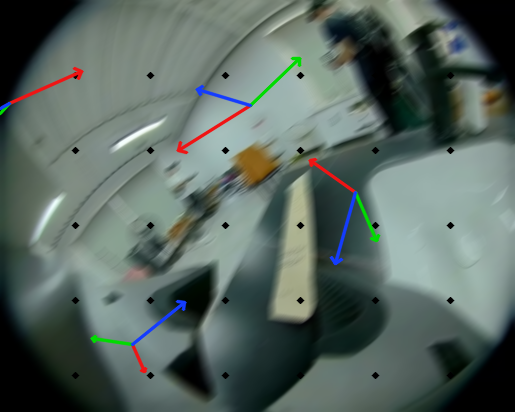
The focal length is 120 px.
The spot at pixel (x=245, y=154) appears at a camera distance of 5.2 ft.
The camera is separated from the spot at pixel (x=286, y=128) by 7.5 ft.
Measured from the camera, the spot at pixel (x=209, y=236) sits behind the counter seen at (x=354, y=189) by 7.9 ft.
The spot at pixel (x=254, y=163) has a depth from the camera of 5.2 ft.
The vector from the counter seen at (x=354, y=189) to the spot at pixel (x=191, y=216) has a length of 13.0 ft.
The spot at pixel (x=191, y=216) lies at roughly 11.2 ft from the camera.
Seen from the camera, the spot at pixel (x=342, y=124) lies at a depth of 4.7 ft.
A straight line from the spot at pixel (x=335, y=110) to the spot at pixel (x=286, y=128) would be 3.7 ft long.
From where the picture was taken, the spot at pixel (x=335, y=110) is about 4.4 ft away.
